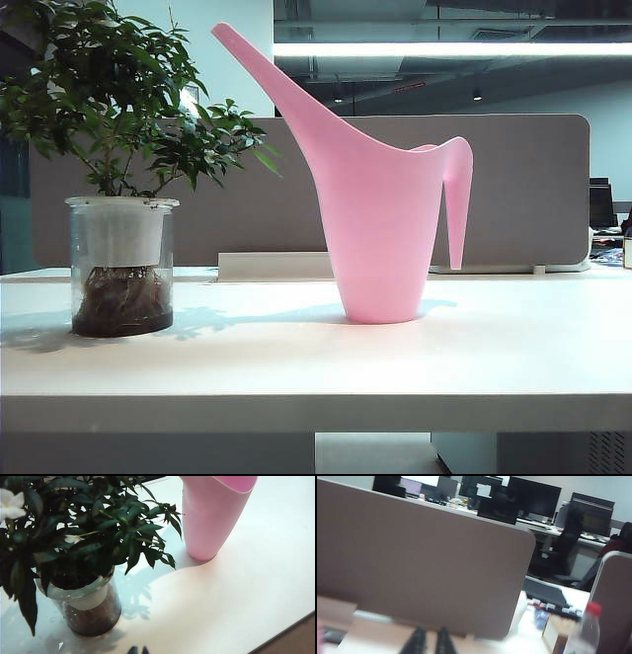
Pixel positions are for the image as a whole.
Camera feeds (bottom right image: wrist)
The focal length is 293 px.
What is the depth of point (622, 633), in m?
0.849
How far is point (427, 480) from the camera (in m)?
3.859
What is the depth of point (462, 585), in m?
0.814
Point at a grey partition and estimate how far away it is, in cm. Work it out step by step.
Position in the image: (380, 557)
Edge pixels: (367, 610), (393, 497)
Apparent size = √((393 - 367)² + (610 - 497)²) = 116 px
Real size ≈ 32.3 cm
Distance = focal length · real size / apparent size = 293 · 32.3 / 116 = 81.6 cm
